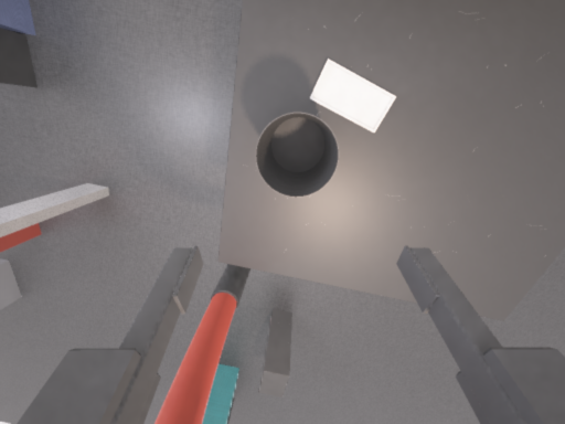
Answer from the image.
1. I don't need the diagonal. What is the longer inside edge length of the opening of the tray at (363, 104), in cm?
14.9 centimeters
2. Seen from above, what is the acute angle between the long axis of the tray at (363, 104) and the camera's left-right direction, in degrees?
25 deg
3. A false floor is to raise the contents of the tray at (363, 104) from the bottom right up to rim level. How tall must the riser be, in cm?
0.8 centimeters
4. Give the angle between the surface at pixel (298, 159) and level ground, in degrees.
0 deg
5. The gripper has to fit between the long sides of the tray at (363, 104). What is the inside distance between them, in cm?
6.8 centimeters
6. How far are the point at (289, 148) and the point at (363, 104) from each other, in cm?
18.0 centimeters
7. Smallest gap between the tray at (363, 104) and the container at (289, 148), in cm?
3.5 centimeters
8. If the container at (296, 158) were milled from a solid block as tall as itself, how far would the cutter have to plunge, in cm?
18.2 centimeters
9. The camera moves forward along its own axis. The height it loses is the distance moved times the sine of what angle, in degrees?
67 deg
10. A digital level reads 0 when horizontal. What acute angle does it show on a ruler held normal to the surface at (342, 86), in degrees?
90 deg
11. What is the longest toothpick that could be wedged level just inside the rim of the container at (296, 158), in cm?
12.6 centimeters
